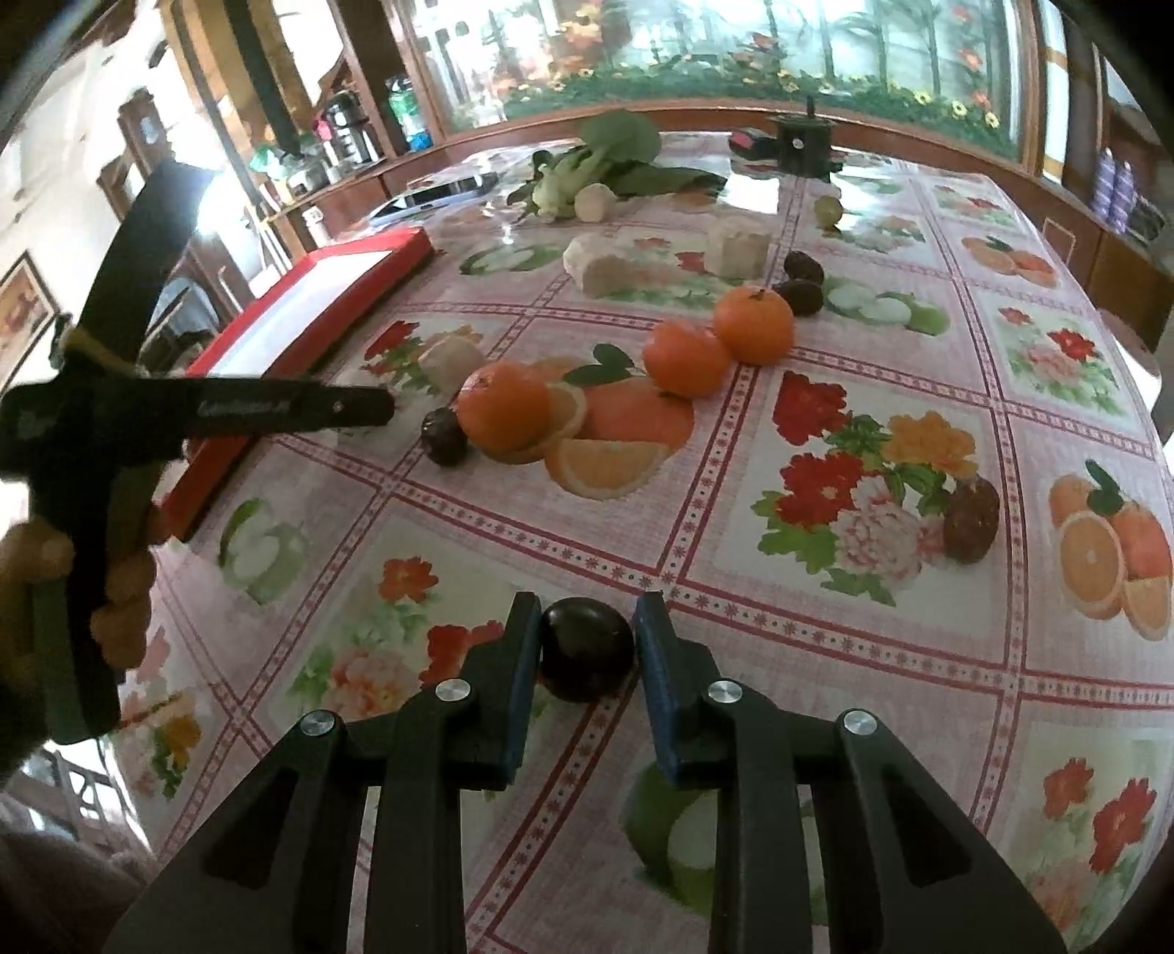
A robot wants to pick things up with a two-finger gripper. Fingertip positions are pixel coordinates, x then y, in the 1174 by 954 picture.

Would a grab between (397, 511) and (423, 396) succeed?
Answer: No

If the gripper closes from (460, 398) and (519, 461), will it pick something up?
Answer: Yes

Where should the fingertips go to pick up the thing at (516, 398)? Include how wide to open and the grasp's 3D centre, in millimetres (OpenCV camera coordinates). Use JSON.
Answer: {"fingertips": [[401, 475], [579, 385]], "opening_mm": 81, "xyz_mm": [-38, -24, 177]}

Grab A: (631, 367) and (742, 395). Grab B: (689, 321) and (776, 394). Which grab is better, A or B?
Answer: A

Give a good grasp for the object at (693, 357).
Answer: [[607, 353], [776, 407]]

